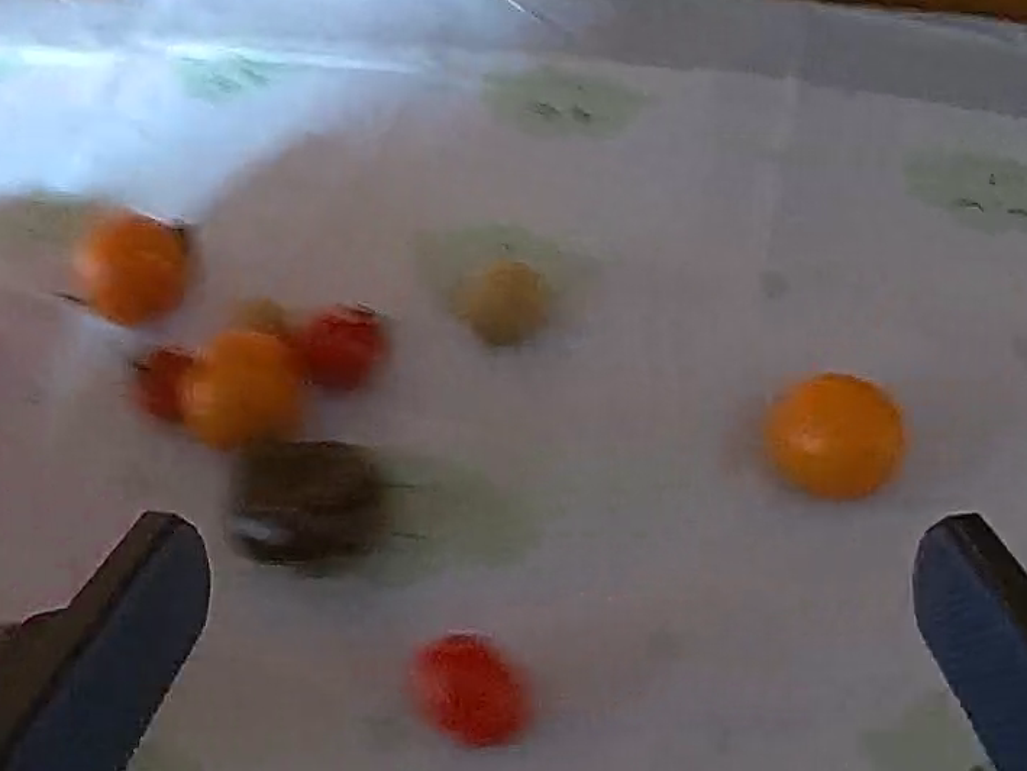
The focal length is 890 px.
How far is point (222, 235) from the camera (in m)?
0.340
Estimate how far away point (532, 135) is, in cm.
36.4
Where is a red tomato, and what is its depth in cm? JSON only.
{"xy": [470, 694], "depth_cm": 20.1}
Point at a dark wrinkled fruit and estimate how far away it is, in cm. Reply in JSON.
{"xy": [307, 505], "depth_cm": 22.9}
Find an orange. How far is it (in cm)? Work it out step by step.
Location: (832, 434)
Edges: (833, 374), (833, 499)
Span in pixels = 499 − 374 = 125 px
True span ≈ 3.5 cm
Depth = focal length × true span ÷ span in pixels = 890 × 3.5 ÷ 125 = 24.9 cm
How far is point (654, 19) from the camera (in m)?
0.409
